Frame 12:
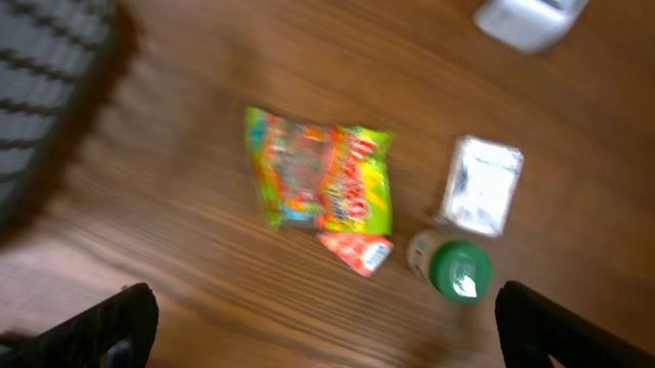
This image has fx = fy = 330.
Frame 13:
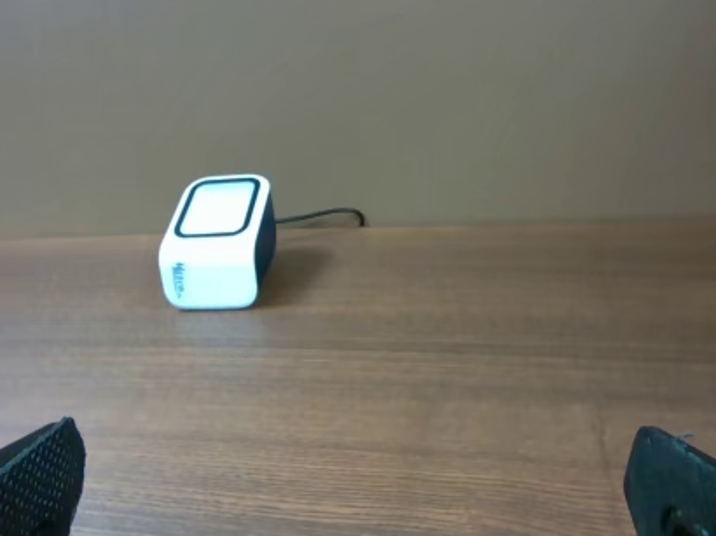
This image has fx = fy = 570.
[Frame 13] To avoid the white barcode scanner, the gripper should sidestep right.
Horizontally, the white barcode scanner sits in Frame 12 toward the right.
